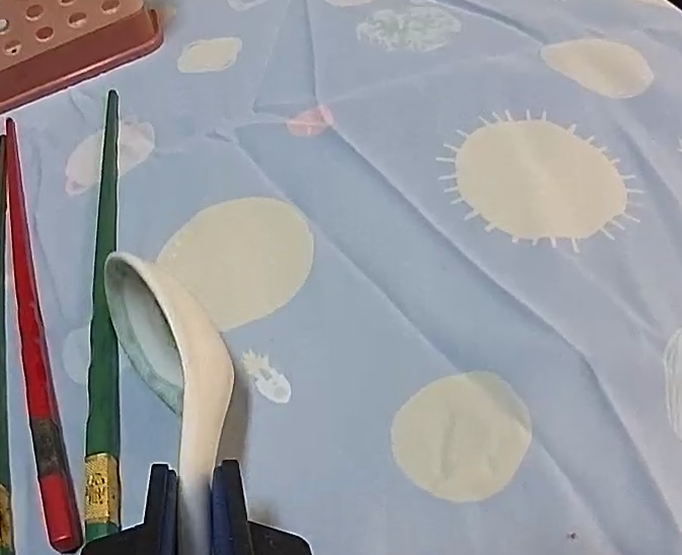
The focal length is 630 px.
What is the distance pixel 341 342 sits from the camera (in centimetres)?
17.2

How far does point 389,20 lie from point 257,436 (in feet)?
0.738

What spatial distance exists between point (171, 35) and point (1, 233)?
161mm

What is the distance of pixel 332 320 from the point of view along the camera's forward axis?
177 millimetres

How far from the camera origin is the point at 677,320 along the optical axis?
0.531 feet

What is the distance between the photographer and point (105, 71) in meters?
0.305

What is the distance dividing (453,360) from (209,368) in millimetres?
63

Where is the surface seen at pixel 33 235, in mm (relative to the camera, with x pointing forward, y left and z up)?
(222, 117, 18)

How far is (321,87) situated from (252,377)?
0.143 m

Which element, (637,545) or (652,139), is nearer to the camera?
(637,545)

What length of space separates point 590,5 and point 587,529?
269 millimetres

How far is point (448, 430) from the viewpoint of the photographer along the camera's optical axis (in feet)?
0.489

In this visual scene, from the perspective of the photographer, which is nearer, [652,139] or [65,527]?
[65,527]

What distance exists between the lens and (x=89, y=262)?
0.677 ft

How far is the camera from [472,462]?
0.467 feet

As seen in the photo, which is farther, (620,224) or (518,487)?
(620,224)

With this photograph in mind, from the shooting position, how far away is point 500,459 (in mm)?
142

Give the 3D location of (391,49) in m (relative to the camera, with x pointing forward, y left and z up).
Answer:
(0.276, -0.027, 0.104)

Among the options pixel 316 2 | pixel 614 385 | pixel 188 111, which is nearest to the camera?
pixel 614 385

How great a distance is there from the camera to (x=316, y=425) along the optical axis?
0.155 metres

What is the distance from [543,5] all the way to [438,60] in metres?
0.086

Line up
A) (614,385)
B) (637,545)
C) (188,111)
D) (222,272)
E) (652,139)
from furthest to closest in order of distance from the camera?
1. (188,111)
2. (652,139)
3. (222,272)
4. (614,385)
5. (637,545)

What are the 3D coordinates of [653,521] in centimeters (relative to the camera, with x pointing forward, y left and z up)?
(12.5, -7.5, -5.3)
